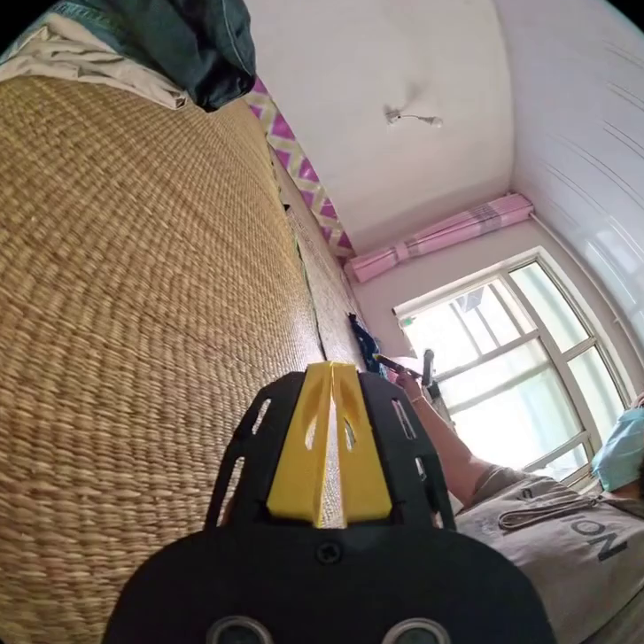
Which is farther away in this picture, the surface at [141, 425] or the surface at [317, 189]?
surface at [317, 189]
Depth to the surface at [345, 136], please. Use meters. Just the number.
1.79
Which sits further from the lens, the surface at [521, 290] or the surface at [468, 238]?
surface at [468, 238]
